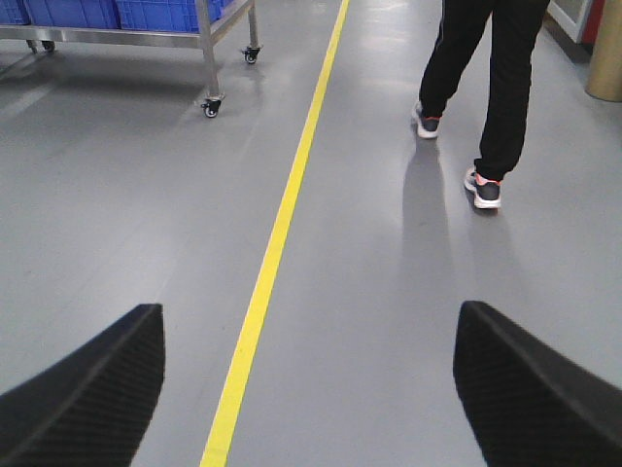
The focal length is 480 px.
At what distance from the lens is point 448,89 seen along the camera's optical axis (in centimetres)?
207.4

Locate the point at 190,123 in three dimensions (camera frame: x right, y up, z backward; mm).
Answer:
(-595, 470, -2382)

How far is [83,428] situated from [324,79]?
2.850 metres

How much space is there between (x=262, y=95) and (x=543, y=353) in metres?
2.656

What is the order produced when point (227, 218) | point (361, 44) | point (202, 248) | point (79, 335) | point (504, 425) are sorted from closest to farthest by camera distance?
point (504, 425) → point (79, 335) → point (202, 248) → point (227, 218) → point (361, 44)

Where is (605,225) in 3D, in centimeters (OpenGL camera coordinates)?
(105.8, -2.6, -173.4)

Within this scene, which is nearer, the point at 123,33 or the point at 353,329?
the point at 353,329

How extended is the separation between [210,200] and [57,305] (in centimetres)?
64.2

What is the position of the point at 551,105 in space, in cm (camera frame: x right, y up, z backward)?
(125.4, 58.5, -251.7)

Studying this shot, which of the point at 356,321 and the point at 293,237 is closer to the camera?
the point at 356,321

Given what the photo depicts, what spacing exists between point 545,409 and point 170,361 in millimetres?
1320

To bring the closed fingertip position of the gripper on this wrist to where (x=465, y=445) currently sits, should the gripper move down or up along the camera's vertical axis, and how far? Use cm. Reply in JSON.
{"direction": "down", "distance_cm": 48.8}

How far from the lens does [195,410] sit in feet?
3.849

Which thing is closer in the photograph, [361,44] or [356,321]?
[356,321]

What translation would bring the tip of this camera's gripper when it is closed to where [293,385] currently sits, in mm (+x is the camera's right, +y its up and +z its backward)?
(-41, -396, -1101)

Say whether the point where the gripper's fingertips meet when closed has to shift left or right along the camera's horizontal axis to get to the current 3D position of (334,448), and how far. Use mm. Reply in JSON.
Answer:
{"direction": "right", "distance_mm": 56}

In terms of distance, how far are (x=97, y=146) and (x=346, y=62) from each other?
5.172 ft

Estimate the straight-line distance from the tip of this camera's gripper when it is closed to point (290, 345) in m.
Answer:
1.242

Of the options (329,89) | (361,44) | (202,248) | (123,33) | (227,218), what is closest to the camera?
(202,248)

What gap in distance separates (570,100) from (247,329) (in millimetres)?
2173

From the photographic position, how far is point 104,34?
7.481 ft

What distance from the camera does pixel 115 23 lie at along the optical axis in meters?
2.308

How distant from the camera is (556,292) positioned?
4.839 feet

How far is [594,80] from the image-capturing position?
2.560m

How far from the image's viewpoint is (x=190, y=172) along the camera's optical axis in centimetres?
202.2

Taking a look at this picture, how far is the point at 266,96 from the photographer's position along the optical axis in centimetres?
262.5

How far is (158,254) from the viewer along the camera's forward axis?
161.6 cm
